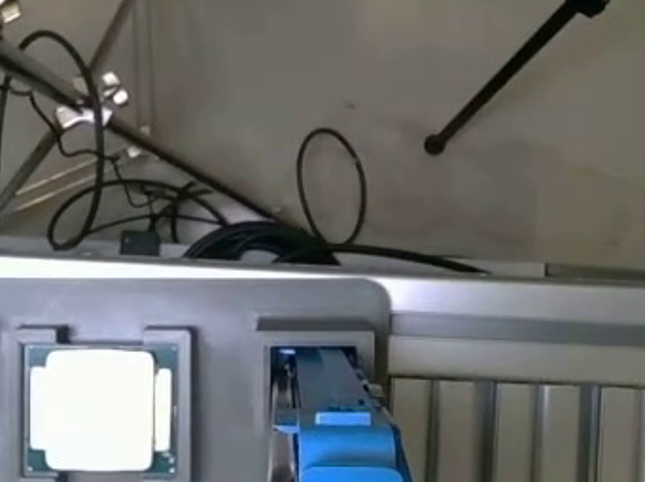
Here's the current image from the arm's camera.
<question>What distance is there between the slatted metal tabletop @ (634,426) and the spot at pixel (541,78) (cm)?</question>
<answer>The real-world distance between the slatted metal tabletop @ (634,426) and the spot at pixel (541,78) is approximately 93.2 centimeters.</answer>
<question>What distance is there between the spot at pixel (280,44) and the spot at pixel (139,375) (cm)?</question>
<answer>The real-world distance between the spot at pixel (280,44) and the spot at pixel (139,375) is approximately 92.0 centimeters.</answer>
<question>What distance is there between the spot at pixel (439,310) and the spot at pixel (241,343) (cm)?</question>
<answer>The real-world distance between the spot at pixel (439,310) and the spot at pixel (241,343) is approximately 7.5 centimeters.</answer>
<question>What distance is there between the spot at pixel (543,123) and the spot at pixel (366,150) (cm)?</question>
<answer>The real-world distance between the spot at pixel (543,123) and the spot at pixel (366,150) is approximately 27.3 centimeters.</answer>
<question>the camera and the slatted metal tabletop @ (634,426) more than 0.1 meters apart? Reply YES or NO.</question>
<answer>YES</answer>
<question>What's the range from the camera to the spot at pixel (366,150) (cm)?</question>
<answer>The range from the camera to the spot at pixel (366,150) is 111.3 centimeters.</answer>
